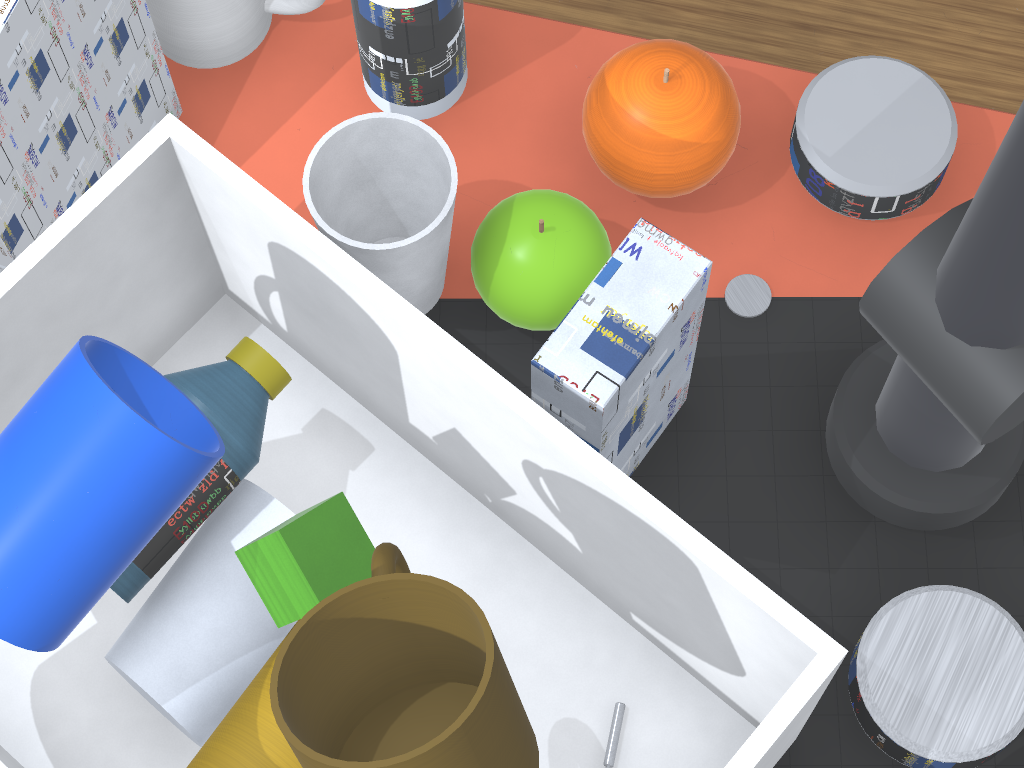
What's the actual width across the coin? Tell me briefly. I'd say 24 mm.
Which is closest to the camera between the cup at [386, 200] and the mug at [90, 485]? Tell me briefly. the mug
